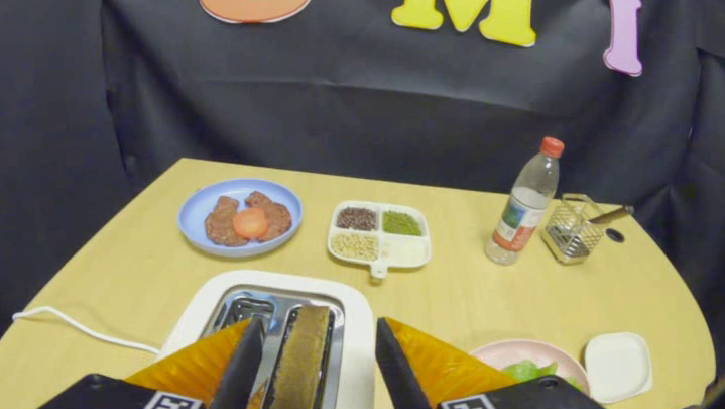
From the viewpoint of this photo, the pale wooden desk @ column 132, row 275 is 14.2 in away.
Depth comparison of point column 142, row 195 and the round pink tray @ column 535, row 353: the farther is point column 142, row 195.
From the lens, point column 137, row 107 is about 25.6 in away.
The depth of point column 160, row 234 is 17.8 in.
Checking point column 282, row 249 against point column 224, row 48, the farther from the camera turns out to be point column 224, row 48.
